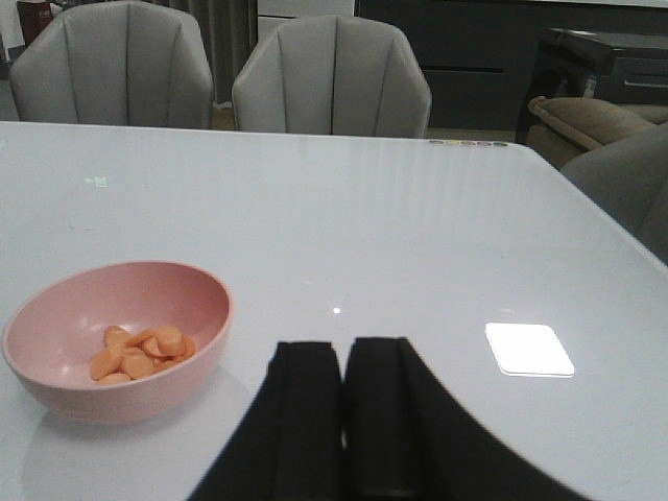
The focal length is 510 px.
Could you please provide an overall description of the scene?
A pale table with a bowl of food on its left side fills most of the view, and a flat white square lies on its right side. Grey upholstered chairs stand around the table, with dark furniture in the background. The dark fingers of a gripper extend into the view from the bottom.
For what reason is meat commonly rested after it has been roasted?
Resting allows the juices to redistribute, so that less liquid is lost when the meat is carved.
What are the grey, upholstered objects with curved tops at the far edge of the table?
They are chairs.
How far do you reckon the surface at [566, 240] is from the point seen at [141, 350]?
18.2 inches
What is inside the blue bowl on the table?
The bowl is pink; it holds orange slices of food.
